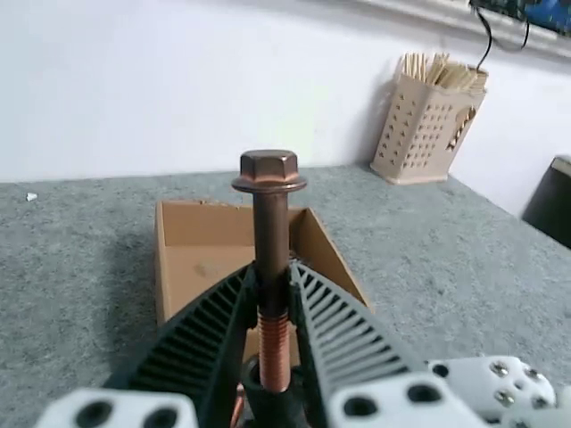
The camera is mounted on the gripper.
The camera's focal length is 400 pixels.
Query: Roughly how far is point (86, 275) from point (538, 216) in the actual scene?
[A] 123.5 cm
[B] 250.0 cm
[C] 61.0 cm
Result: A
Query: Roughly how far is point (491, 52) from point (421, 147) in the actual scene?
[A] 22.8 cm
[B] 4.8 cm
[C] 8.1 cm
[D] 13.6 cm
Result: A
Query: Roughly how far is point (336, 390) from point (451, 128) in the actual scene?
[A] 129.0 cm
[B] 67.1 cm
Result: B
